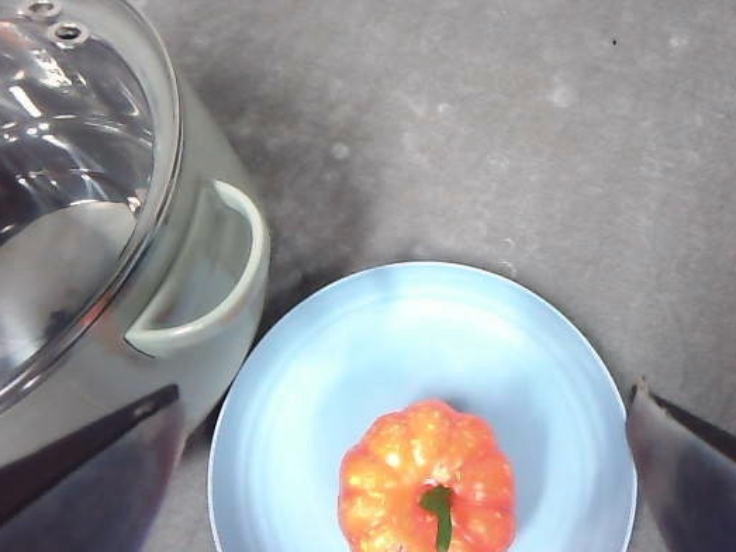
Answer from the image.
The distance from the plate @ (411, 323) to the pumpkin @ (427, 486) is 10.7 cm.
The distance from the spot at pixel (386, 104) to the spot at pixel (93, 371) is 26.0 cm.
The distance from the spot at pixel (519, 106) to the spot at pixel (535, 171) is 5.0 cm.
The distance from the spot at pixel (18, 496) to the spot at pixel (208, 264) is 18.2 cm.
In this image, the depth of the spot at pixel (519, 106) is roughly 40.4 cm.
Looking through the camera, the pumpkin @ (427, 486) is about 26.1 cm away.
